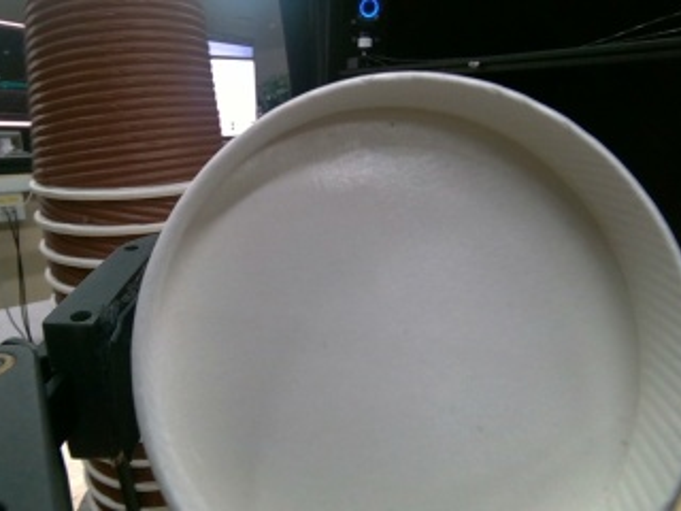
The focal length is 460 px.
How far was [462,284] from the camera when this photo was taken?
0.274 ft

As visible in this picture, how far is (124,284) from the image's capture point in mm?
78

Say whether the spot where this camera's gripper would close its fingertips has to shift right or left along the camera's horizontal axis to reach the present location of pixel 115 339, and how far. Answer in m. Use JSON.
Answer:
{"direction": "left", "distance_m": 0.036}

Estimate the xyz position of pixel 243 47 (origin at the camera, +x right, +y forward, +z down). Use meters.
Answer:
(-0.458, 2.129, -0.974)

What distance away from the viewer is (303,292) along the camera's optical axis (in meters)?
0.080

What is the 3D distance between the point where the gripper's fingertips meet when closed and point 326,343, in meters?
0.035

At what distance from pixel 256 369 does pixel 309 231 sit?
1.01 inches

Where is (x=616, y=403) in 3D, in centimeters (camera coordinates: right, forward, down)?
(4.4, 7.9, 2.4)

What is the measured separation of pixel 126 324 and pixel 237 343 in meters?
0.019

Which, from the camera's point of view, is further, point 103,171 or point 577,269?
point 103,171

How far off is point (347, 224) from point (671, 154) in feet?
3.390

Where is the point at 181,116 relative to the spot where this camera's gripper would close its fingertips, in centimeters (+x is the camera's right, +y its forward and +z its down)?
(-6.2, 6.4, -6.3)

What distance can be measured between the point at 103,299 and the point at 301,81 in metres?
1.564

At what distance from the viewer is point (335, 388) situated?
0.079m

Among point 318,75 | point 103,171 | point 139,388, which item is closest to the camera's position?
point 139,388

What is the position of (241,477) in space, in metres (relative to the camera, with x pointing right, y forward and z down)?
(-0.016, 0.074, 0.036)

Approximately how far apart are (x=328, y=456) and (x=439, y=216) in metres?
0.045

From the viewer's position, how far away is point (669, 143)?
90.2cm

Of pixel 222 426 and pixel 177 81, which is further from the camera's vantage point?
pixel 177 81

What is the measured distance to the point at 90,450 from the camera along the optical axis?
72 millimetres

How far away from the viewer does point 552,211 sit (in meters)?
0.085

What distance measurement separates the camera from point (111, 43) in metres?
0.159

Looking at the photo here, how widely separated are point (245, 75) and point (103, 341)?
222.7cm

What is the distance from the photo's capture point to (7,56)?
140.5cm

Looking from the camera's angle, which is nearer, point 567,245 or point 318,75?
point 567,245

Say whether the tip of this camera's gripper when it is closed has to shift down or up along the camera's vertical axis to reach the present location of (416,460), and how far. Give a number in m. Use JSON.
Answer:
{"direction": "down", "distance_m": 0.026}

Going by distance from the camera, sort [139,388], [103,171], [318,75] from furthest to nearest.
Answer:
[318,75] > [103,171] > [139,388]
